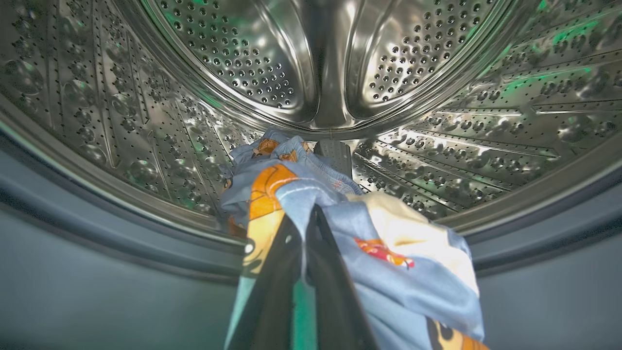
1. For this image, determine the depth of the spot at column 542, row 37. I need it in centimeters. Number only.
25.3
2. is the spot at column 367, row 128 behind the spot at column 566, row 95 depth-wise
Yes
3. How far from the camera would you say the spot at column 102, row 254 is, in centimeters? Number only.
12.7
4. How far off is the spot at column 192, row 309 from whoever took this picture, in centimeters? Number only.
14.4
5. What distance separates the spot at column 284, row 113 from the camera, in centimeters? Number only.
41.5
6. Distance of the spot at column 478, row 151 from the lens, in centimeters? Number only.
28.6
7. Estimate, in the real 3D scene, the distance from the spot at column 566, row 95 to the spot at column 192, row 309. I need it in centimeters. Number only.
38.3
